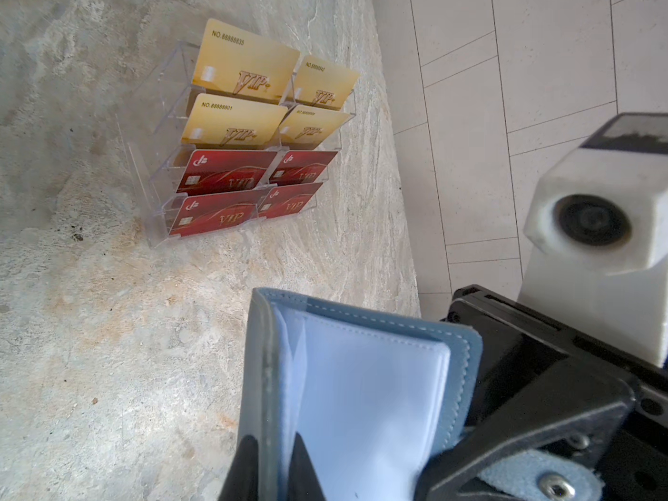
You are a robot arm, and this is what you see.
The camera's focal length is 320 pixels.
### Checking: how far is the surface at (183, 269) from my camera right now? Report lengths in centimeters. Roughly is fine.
About 26 cm from the camera.

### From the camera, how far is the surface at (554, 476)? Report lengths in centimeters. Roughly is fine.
Estimated at 13 cm.

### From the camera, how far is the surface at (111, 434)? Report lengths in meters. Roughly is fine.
Approximately 0.20 m.

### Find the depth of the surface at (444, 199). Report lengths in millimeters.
I'd estimate 725 mm.

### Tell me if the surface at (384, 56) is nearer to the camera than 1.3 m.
yes

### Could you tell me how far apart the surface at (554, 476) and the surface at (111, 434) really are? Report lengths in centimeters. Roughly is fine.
Roughly 25 cm in a straight line.

